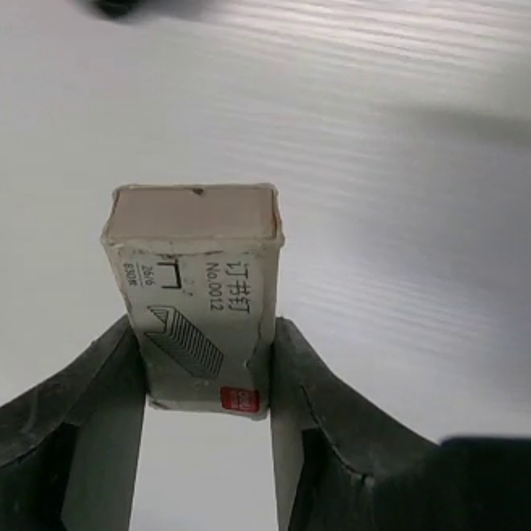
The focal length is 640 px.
1. the depth at the small white staple box seen at <191, 250>? Reply in plain English.
In this image, the depth of the small white staple box seen at <191, 250> is roughly 4.3 in.
2. How wide is the small white staple box seen at <191, 250>, so I know how far to open the claw? Reply in plain English.
The small white staple box seen at <191, 250> is approximately 1.1 in in width.
